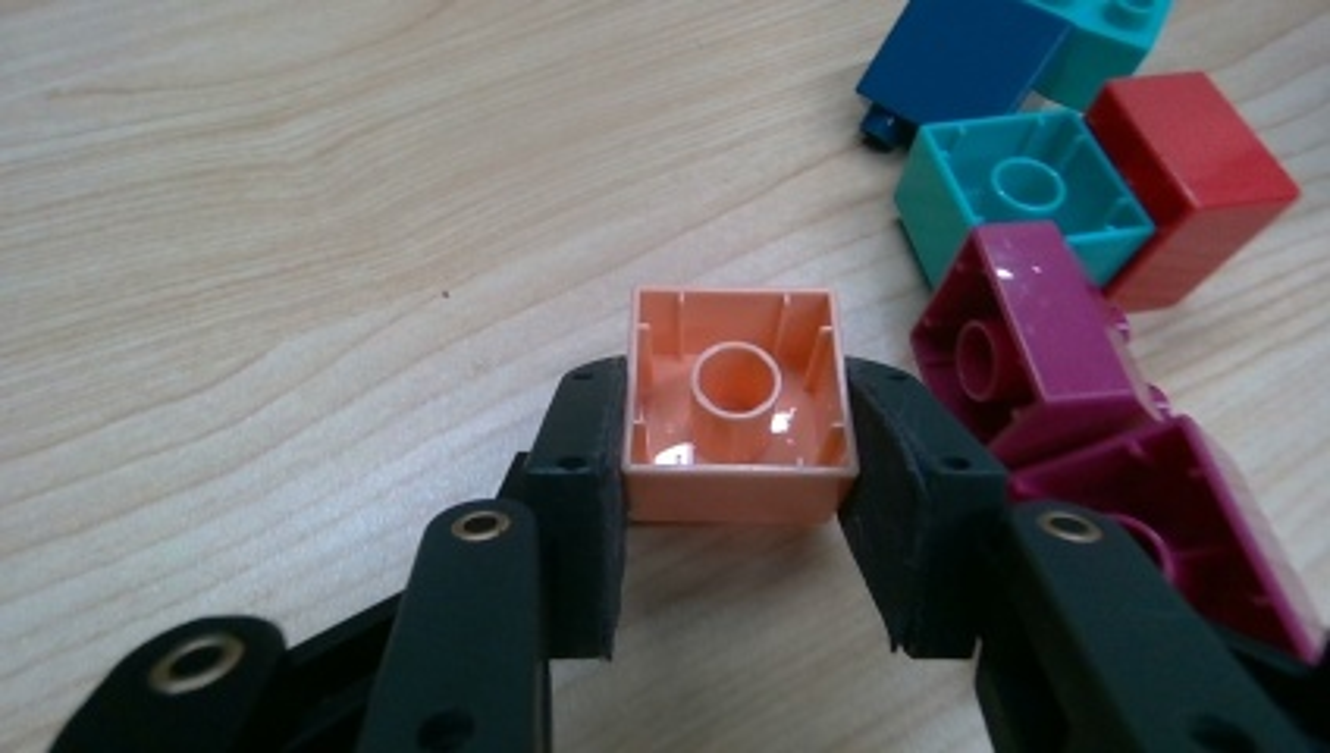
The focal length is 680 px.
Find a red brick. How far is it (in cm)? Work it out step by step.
Location: (1190, 167)
Edges: (1092, 104), (1221, 263)
Size in the image = sqrt((1221 - 1092)^2 + (263 - 104)^2) = 205 px
True size ≈ 3.7 cm
Distance = focal length * true size / size in the image = 680 * 3.7 / 205 = 12.3 cm
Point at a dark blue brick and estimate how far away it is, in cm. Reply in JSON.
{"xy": [955, 54], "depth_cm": 13.9}
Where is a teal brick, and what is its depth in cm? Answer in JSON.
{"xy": [1027, 186], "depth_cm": 12.8}
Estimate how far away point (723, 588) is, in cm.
11.0
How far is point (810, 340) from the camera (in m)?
0.103
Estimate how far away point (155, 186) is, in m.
0.149
